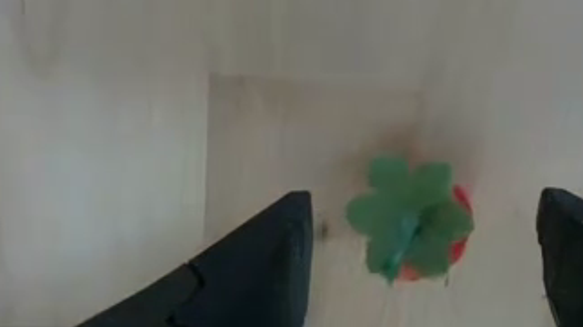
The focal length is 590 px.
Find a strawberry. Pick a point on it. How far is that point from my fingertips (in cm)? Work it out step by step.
Where the fingertips would meet: at (410, 215), depth ≈ 11.0 cm
Strawberry: at (412, 218), depth ≈ 12.9 cm
Forward = object depth - fingertip depth = 12.9 - 11.0 = 1.9 cm
Right of the fingertips ≈ 0.2 cm
Down from the fingertips ≈ 0.4 cm
Distance = √(forward² + right² + down²) = √(1.9² + 0.2² + 0.4²) = 2.0 cm
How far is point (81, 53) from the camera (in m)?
0.124
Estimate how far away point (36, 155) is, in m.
0.132
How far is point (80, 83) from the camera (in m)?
0.127
